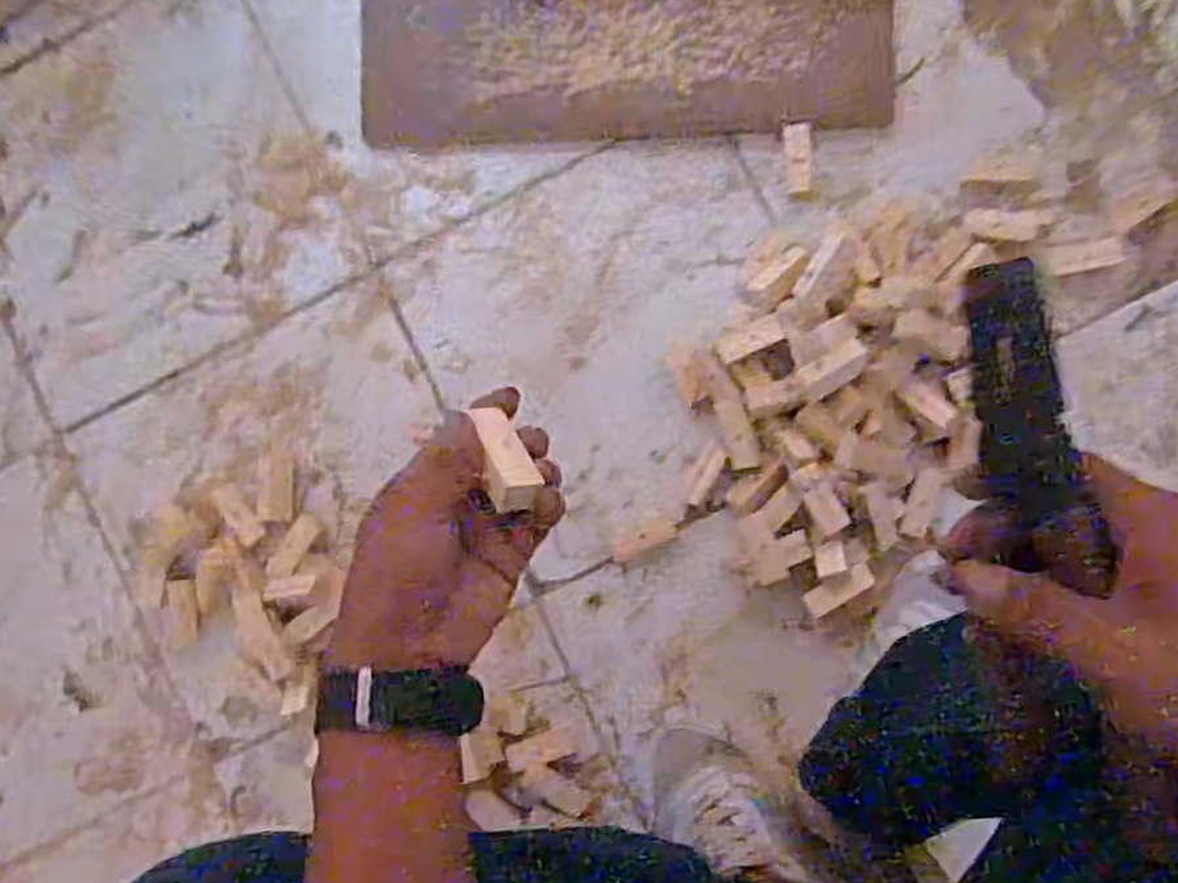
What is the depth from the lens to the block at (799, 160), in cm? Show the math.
Edge pixels: (796, 123), (800, 199)
Actual size across the line of sight ≈ 5.9 cm
Size in pixels = √((800 − 796)² + (199 − 123)²) = 76 px
Focal length ≈ 870 px
Depth = focal length × actual size ÷ size in pixels = 870 × 5.9 ÷ 76 = 67.5 cm
